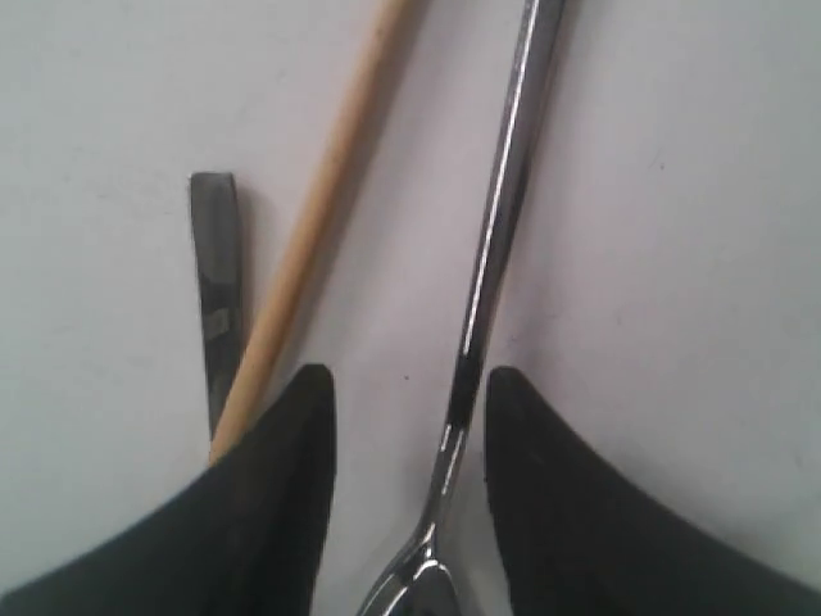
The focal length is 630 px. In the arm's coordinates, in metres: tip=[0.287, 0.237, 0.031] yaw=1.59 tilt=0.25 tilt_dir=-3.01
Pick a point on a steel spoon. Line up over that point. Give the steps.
Steel spoon: at (495, 243)
Going straight down, the gripper lands at: (408, 414)
Error right in the picture ~ 0.019 m
Error up in the picture ~ 0.039 m
Picture right, in the arm's axes = (cos(yaw), sin(yaw)) = (cos(1.59), sin(1.59)) = (-0.019, 1.000)
Picture up, in the arm's axes = (-sin(yaw), cos(yaw)) = (-1.000, -0.019)
Move = error right * picture right + error up * picture up = 0.019 * (-0.019, 1.000) + 0.039 * (-1.000, -0.019) = (-0.039, 0.018) m
Target = tip + move = (0.287, 0.237) + (-0.039, 0.018) = (0.248, 0.255) m
Distance to move = sqrt((-0.039)**2 + 0.018**2) = 0.043 m
Lined up already (within 0.02 m)? 0.043 >= 0.02, so no
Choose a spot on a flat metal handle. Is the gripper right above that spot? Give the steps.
Flat metal handle: at (214, 281)
Going straight down, the gripper lands at: (408, 414)
Error right in the picture ~ -0.043 m
Error up in the picture ~ 0.029 m
Picture right, in the arm's axes = (cos(yaw), sin(yaw)) = (cos(1.59), sin(1.59)) = (-0.019, 1.000)
Picture up, in the arm's axes = (-sin(yaw), cos(yaw)) = (-1.000, -0.019)
Move = error right * picture right + error up * picture up = -0.043 * (-0.019, 1.000) + 0.029 * (-1.000, -0.019) = (-0.028, -0.044) m
Target = tip + move = (0.287, 0.237) + (-0.028, -0.044) = (0.259, 0.193) m
Distance to move = sqrt((-0.028)**2 + (-0.044)**2) = 0.052 m
Lined up (within 0.02 m)? 0.052 >= 0.02, so no
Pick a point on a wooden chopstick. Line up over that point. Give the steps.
Wooden chopstick: at (320, 204)
Going straight down, the gripper lands at: (408, 414)
Error right in the picture ~ -0.020 m
Error up in the picture ~ 0.046 m
Picture right, in the arm's axes = (cos(yaw), sin(yaw)) = (cos(1.59), sin(1.59)) = (-0.019, 1.000)
Picture up, in the arm's axes = (-sin(yaw), cos(yaw)) = (-1.000, -0.019)
Move = error right * picture right + error up * picture up = -0.020 * (-0.019, 1.000) + 0.046 * (-1.000, -0.019) = (-0.046, -0.021) m
Target = tip + move = (0.287, 0.237) + (-0.046, -0.021) = (0.241, 0.216) m
Distance to move = sqrt((-0.046)**2 + (-0.021)**2) = 0.051 m
Lined up already (within 0.02 m)? 0.051 >= 0.02, so no
